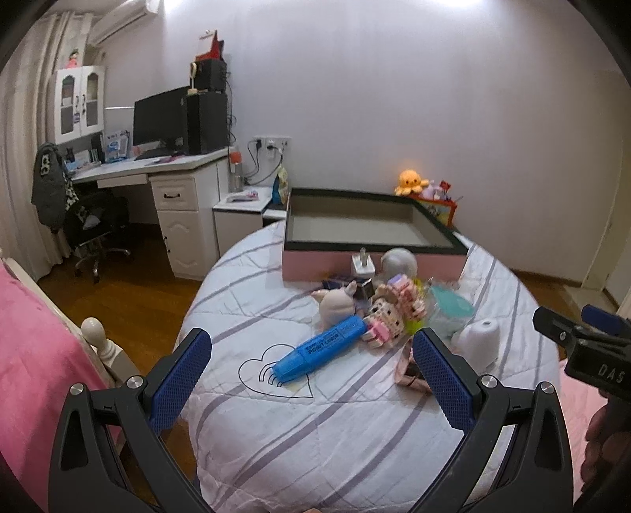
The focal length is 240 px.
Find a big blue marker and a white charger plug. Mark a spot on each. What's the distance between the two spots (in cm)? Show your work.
Big blue marker: at (320, 349), depth: about 21.1 cm
White charger plug: at (365, 266), depth: about 28.5 cm
Offset in the image plane: about 9.3 cm
Depth offset = 28.5 - 21.1 = 7.4 cm
Straight-line distance = sqrt(offset in the image plane^2 + depth offset^2) = sqrt(9.3^2 + 7.4^2) = 11.9 cm
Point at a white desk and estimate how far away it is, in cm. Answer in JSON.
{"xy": [166, 174], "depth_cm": 102.6}
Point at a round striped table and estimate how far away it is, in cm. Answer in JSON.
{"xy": [316, 434], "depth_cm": 15.4}
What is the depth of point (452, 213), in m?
1.253
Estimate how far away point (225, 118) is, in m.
1.252
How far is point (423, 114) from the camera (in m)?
1.171
